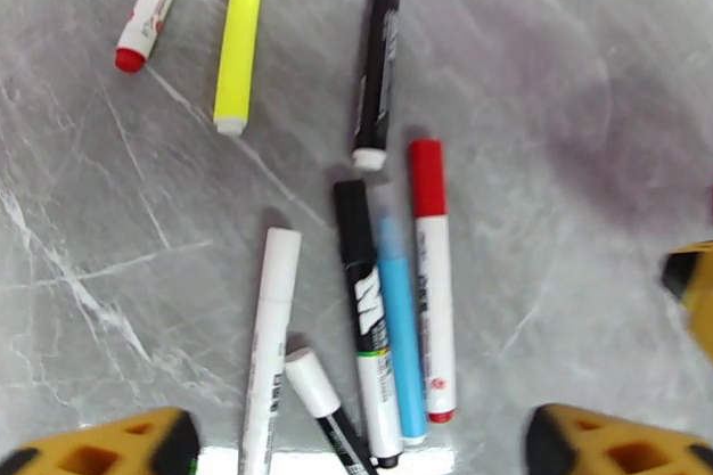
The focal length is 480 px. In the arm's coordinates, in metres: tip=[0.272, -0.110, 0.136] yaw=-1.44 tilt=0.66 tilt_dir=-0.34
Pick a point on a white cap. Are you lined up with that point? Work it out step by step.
White cap: pixel (311, 382)
Where the gripper would land if lowered straight down: (280, 336)
Gap right in the image ≈ 0.014 m
Gap up in the image ≈ -0.022 m
Image right, in the arm's axes = (cos(yaw), sin(yaw)) = (cos(-1.44), sin(-1.44)) = (0.130, -0.991)
Image up, in the arm's axes = (-sin(yaw), cos(yaw)) = (0.991, 0.130)
Move = gap right · image right + gap up · image up = 0.014 · (0.130, -0.991) + (-0.022) · (0.991, 0.130) = (-0.020, -0.017) m
Goal = tip + move = (0.272, -0.110) + (-0.020, -0.017) = (0.252, -0.127) m
Length of the move = √((-0.020)² + (-0.017)²) = 0.026 m
Lined up (within 0.02 m)? 0.026 ≥ 0.02, so no
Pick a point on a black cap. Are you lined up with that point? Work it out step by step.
Black cap: pixel (352, 222)
Where the gripper would land if lowered straight down: (280, 336)
Gap right in the image ≈ 0.033 m
Gap up in the image ≈ 0.050 m
Image right, in the arm's axes = (cos(yaw), sin(yaw)) = (cos(-1.44), sin(-1.44)) = (0.130, -0.991)
Image up, in the arm's axes = (-sin(yaw), cos(yaw)) = (0.991, 0.130)
Move = gap right · image right + gap up · image up = 0.033 · (0.130, -0.991) + 0.050 · (0.991, 0.130) = (0.054, -0.026) m
Goal = tip + move = (0.272, -0.110) + (0.054, -0.026) = (0.326, -0.136) m
Length of the move = √(0.054² + (-0.026)²) = 0.060 m
Lined up (within 0.02 m)? 0.060 ≥ 0.02, so no
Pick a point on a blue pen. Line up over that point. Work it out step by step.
Blue pen: pixel (398, 332)
Where the gripper would land if lowered straight down: (280, 336)
Gap right in the image ≈ 0.056 m
Gap up in the image ≈ 0.000 m
Image right, in the arm's axes = (cos(yaw), sin(yaw)) = (cos(-1.44), sin(-1.44)) = (0.130, -0.991)
Image up, in the arm's axes = (-sin(yaw), cos(yaw)) = (0.991, 0.130)
Move = gap right · image right + gap up · image up = 0.056 · (0.130, -0.991) + 0.000 · (0.991, 0.130) = (0.007, -0.055) m
Goal = tip + move = (0.272, -0.110) + (0.007, -0.055) = (0.279, -0.165) m
Length of the move = √(0.007² + (-0.055)²) = 0.055 m
Lined up to begin with (within 0.02 m)? 0.055 ≥ 0.02, so no
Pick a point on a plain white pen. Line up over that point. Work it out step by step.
Plain white pen: pixel (269, 365)
Where the gripper would land if lowered straight down: (280, 336)
Gap right in the image ≈ -0.006 m
Gap up in the image ≈ -0.012 m
Image right, in the arm's axes = (cos(yaw), sin(yaw)) = (cos(-1.44), sin(-1.44)) = (0.130, -0.991)
Image up, in the arm's axes = (-sin(yaw), cos(yaw)) = (0.991, 0.130)
Move = gap right · image right + gap up · image up = -0.006 · (0.130, -0.991) + (-0.012) · (0.991, 0.130) = (-0.013, 0.004) m
Goal = tip + move = (0.272, -0.110) + (-0.013, 0.004) = (0.259, -0.106) m
Length of the move = √((-0.013)² + 0.004²) = 0.014 m
Lined up to begin with (within 0.02 m)? 0.014 < 0.02, so yes
